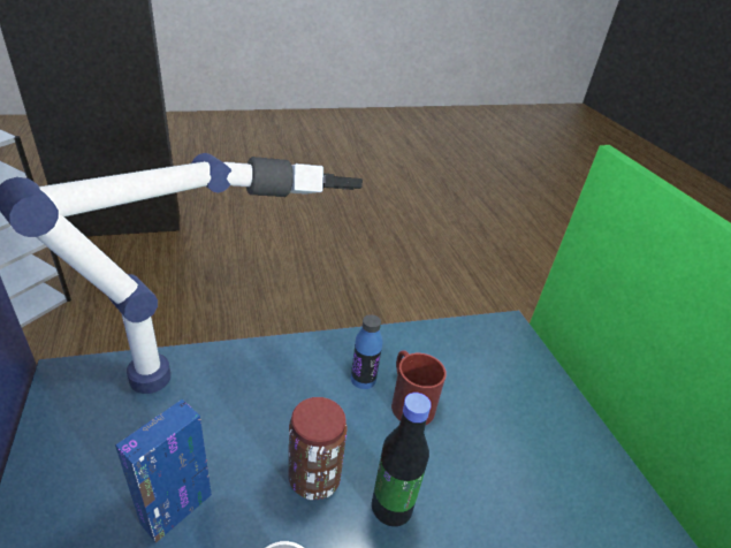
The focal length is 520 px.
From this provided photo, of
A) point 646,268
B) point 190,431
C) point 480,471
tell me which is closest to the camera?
point 190,431

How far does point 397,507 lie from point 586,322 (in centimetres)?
54.1

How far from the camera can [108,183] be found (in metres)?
0.685

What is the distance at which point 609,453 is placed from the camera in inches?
34.48

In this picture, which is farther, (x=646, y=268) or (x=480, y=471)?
(x=646, y=268)

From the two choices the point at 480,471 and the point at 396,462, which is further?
the point at 480,471

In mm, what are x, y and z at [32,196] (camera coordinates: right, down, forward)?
(-383, -90, 565)

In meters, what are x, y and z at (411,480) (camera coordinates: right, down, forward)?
(0.057, 0.262, 0.663)

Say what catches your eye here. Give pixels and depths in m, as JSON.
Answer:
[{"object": "box", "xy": [166, 469], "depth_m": 0.614}, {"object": "jar", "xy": [315, 448], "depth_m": 0.671}, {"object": "bottle", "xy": [402, 464], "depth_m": 0.646}, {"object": "mug", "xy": [420, 375], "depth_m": 0.899}]

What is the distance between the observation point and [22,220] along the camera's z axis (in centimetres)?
56.9

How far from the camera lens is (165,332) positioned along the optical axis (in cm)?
192.3

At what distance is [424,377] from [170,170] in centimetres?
54.2

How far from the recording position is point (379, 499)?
0.711 metres

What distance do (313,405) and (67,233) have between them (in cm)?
39.3

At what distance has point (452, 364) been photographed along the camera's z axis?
99.6 centimetres

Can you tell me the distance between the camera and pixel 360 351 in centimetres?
87.1

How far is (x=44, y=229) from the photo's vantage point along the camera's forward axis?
0.593 metres

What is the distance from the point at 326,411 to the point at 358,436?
16.7cm
